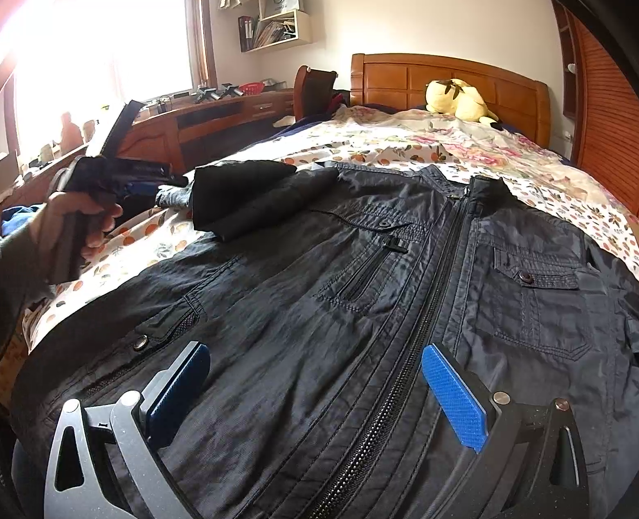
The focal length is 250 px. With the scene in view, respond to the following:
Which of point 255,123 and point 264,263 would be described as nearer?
point 264,263

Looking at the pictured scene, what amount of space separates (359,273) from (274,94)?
5.800 feet

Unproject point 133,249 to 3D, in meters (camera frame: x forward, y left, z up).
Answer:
(0.284, 0.260, 0.018)

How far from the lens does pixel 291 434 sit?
9.5 cm

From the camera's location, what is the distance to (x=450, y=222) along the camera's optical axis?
285 millimetres

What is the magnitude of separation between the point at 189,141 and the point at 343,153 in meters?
0.969

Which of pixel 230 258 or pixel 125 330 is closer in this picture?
pixel 125 330

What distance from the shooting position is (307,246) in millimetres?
242

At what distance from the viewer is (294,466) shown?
81mm

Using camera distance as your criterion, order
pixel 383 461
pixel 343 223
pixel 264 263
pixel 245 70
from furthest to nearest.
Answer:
pixel 245 70
pixel 343 223
pixel 264 263
pixel 383 461

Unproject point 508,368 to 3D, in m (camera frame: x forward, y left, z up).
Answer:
(0.114, -0.120, -0.066)

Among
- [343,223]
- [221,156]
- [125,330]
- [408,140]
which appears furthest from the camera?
[221,156]

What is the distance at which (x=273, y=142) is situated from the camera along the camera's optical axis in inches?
31.64

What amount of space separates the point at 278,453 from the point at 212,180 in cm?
25.1

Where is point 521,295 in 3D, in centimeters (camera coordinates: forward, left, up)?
(17.2, -18.3, -2.9)

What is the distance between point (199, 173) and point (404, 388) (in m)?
0.259

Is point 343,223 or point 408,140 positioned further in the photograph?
point 408,140

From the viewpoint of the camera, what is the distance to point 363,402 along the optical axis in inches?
4.36

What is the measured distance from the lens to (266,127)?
1502 millimetres

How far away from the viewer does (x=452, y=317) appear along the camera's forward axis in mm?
163

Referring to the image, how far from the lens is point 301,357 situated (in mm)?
138

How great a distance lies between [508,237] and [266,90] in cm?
216.0

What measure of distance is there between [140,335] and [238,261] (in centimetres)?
11.4
